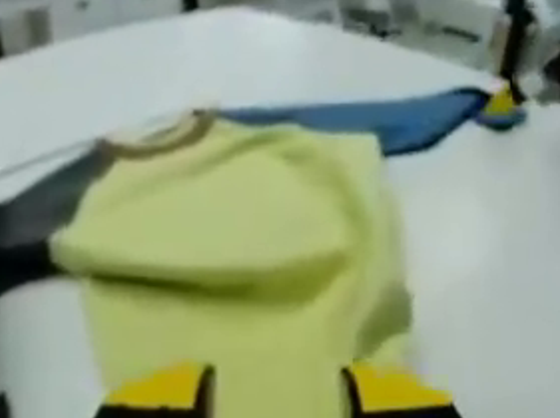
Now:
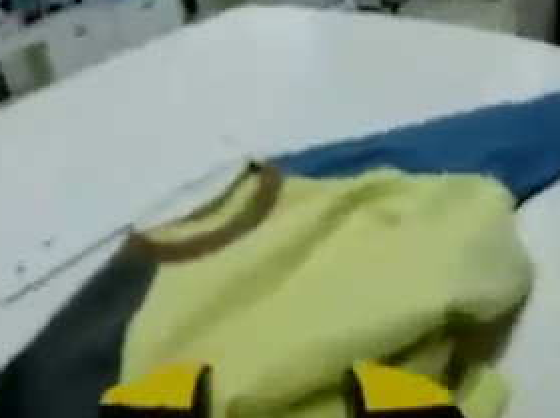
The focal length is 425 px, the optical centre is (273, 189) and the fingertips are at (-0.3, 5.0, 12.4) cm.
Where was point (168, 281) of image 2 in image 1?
[122, 170]
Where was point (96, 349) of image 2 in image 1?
[62, 201]
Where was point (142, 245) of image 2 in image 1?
[107, 146]
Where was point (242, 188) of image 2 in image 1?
[186, 122]
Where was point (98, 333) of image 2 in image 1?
[65, 192]
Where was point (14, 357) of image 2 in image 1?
out of view
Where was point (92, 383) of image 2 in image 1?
[52, 221]
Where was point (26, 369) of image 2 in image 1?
[4, 211]
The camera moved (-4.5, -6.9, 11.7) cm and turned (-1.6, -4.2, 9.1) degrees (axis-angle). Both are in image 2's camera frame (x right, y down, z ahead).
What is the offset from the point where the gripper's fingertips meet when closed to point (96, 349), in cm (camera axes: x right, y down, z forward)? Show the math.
In image 1: (62, 201)
Lens distortion: too large to triangulate
Estimated depth: about 22.0 cm
Right of the camera: about -10.3 cm
Down from the camera: about 9.4 cm
From the fingertips = (right, down, depth) - fingertips = (-10.3, 9.4, 22.0) - (-0.3, 5.0, 12.4) = (-10.0, 4.4, 9.6) cm
Between the fingers? no
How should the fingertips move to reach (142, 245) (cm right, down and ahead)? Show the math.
In image 1: (107, 146)
Lens distortion: small
With the camera's turn undone = (107, 146) rotated by (1.6, 4.2, -9.1) degrees = (136, 159)
Parallax in y = 159 - 245 = -86 px
Pixels from centre = 159 - 189 = -30 px
Depth = (focal length * move down - pixels from centre * move ahead) / parallax = (425 * (-6.9) - (-30) * 11.7) / (-86) = (-2932.5 - (-351)) / (-86) = -2581.5 / (-86) = 30.0 cm
Right of the camera: about -9.6 cm
Down from the camera: about 4.2 cm
From the fingertips = (right, down, depth) - fingertips = (-9.6, 4.2, 30.0) - (-0.3, 5.0, 12.4) = (-9.3, -0.8, 17.6) cm
Between the fingers? no
